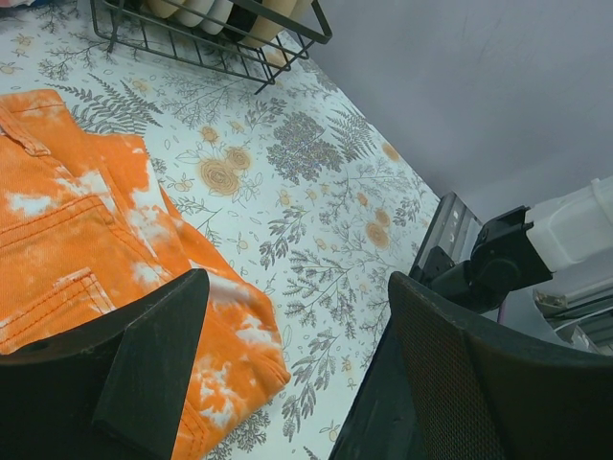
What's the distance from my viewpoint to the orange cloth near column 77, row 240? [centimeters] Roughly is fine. 23 cm.
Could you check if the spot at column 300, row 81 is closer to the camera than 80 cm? Yes.
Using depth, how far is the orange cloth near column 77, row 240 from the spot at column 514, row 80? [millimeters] 620 mm.
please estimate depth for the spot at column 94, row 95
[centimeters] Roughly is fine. 33 cm.
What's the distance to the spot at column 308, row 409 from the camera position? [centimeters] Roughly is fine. 30 cm.
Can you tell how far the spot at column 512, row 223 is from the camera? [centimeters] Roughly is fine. 39 cm.
